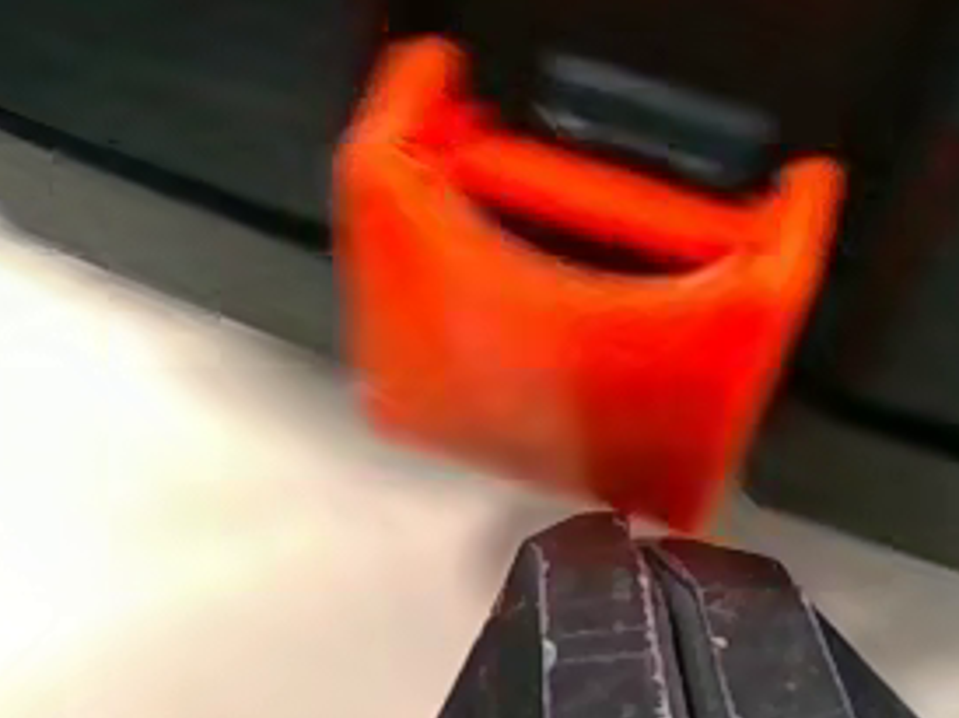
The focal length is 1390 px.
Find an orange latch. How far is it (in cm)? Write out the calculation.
Pixel: (614, 369)
Edge pixels: (338, 215), (786, 354)
Apparent size = √((786 − 338)² + (354 − 215)²) = 469 px
Real size ≈ 2.7 cm
Depth = focal length × real size ÷ apparent size = 1390 × 2.7 ÷ 469 = 8.0 cm
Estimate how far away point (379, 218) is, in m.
0.075
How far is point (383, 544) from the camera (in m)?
0.131
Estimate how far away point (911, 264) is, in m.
0.084
